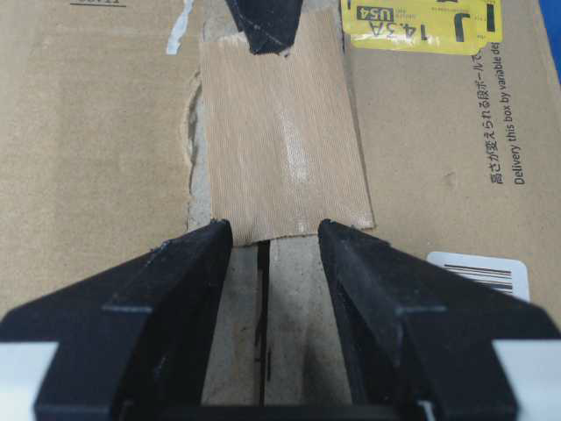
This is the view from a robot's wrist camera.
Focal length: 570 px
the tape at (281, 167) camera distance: 7 in
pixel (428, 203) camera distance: 7 in
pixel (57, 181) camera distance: 7 in
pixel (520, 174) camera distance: 7 in
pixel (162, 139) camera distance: 7 in
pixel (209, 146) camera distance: 7 in
